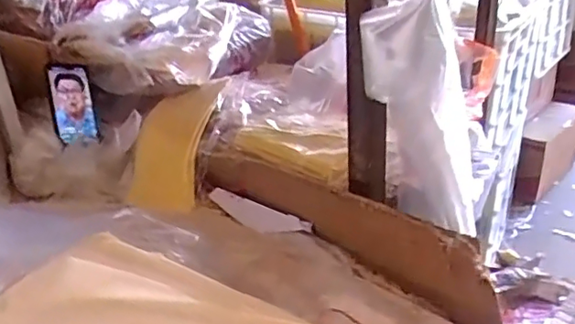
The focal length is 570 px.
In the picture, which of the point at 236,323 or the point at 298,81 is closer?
the point at 236,323

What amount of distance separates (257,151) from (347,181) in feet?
0.51

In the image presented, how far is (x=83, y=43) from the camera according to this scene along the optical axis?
97.5 centimetres

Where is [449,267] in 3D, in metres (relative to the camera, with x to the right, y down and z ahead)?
(0.172, 0.113, 0.601)

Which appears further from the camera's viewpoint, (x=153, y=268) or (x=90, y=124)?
(x=90, y=124)

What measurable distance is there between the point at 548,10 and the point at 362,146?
0.96m

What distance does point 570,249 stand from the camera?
58.54 inches

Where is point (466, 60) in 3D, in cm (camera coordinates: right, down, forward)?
(26.1, -14.8, 82.5)

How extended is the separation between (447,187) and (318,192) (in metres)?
0.17

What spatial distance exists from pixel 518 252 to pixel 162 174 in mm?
1066

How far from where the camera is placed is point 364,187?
0.73 metres

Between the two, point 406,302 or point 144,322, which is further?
point 406,302

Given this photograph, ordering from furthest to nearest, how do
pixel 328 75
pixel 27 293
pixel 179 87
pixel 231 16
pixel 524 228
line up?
pixel 524 228, pixel 231 16, pixel 179 87, pixel 328 75, pixel 27 293

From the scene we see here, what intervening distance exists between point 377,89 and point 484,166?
0.37 m

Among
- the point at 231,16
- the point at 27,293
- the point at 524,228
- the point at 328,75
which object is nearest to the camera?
the point at 27,293

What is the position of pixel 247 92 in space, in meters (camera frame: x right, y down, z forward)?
(-0.072, -0.125, 1.024)

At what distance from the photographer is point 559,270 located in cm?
142.2

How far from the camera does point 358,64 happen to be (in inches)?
23.63

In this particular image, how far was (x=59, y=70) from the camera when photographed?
96.9cm

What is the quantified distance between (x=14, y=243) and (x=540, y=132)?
140.7cm

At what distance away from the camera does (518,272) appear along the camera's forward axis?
1.21 m

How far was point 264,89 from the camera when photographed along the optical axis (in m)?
1.06

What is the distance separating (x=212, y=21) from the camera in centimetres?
110.5
